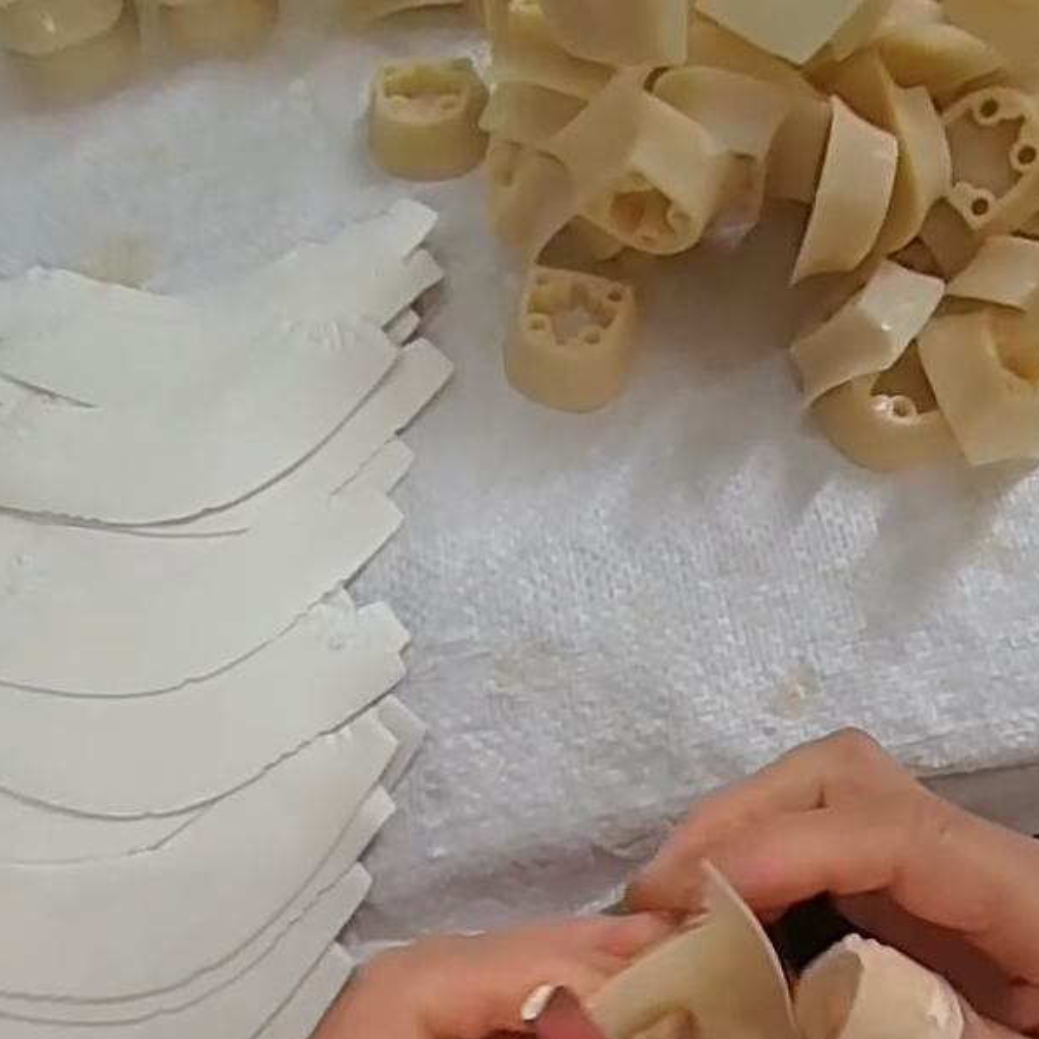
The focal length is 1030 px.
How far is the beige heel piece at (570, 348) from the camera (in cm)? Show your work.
Edges: (569, 269), (569, 411)
Real size ≈ 4.1 cm
Apparent size = 411 - 269 = 142 px
Depth = focal length × real size / apparent size = 1030 × 4.1 / 142 = 29.7 cm
